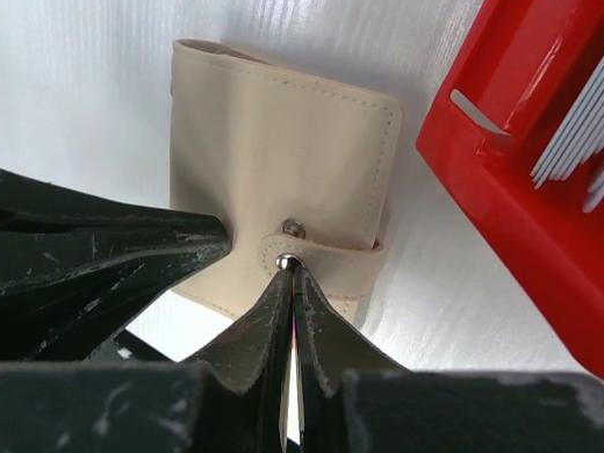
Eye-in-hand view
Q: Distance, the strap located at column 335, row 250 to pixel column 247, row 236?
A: The vector from the strap located at column 335, row 250 to pixel column 247, row 236 has a length of 35 mm.
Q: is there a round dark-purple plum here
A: no
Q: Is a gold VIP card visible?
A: no
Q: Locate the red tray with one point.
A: column 515, row 201
